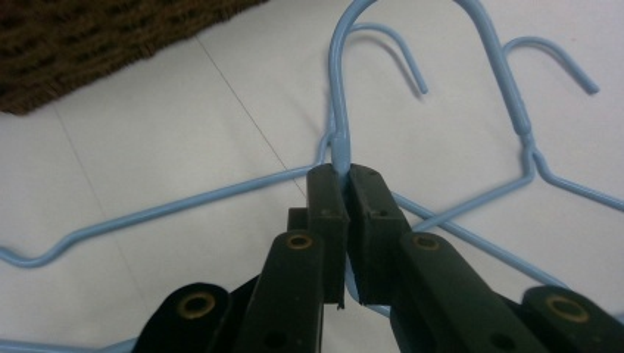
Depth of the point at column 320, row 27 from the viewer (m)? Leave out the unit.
0.212
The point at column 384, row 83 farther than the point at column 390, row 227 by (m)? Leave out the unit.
0.123
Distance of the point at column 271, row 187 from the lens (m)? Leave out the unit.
0.172
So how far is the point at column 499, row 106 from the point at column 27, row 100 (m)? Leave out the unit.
0.273
